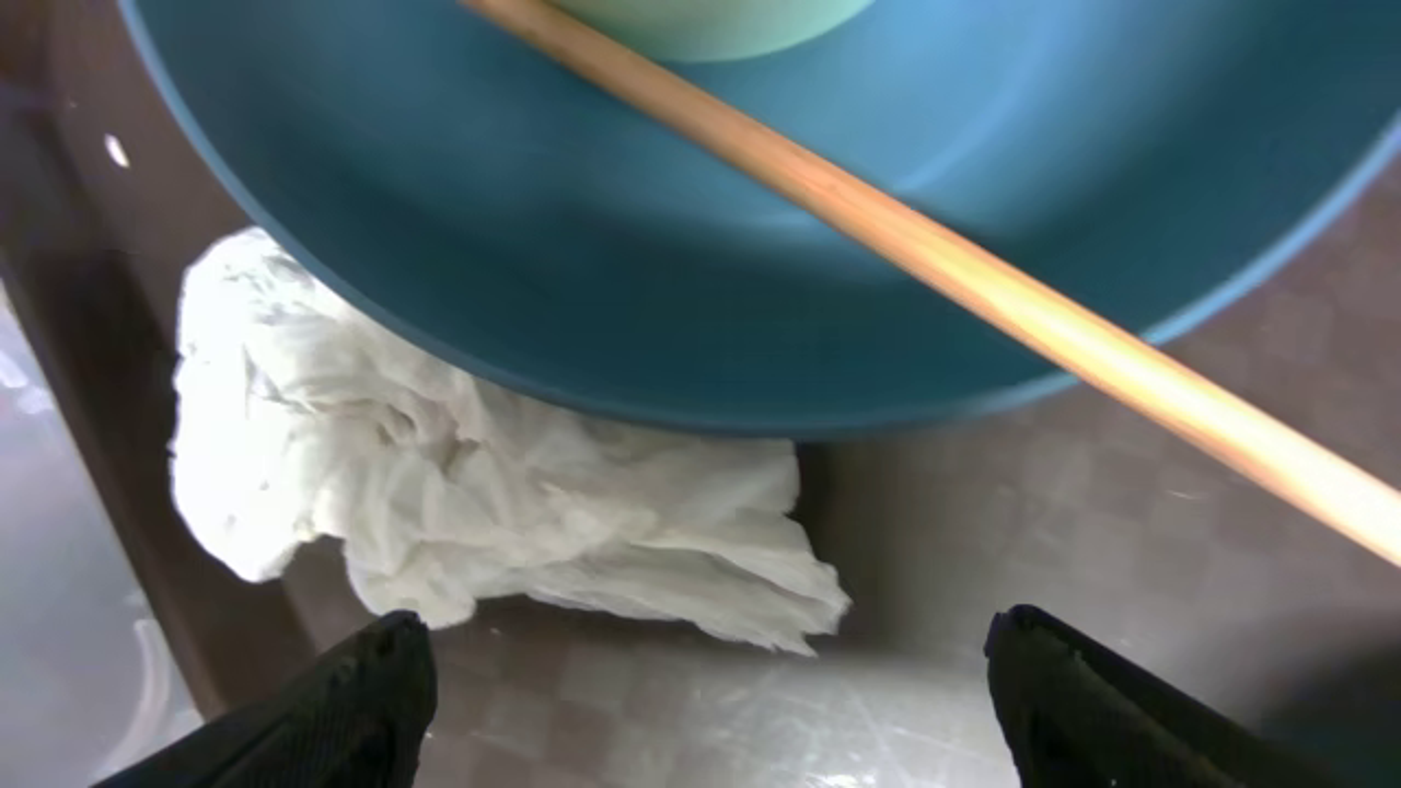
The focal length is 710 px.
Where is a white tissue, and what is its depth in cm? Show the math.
Position in the image: (489, 493)
Endpoints: (177, 374), (819, 632)
Apparent span = √((819 - 177)² + (632 - 374)²) = 692 px
Physical span ≈ 12.3 cm
Depth = focal length × physical span / apparent span = 710 × 12.3 / 692 = 12.6 cm
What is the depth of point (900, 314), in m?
0.12
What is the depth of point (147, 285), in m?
0.15
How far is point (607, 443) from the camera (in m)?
0.12
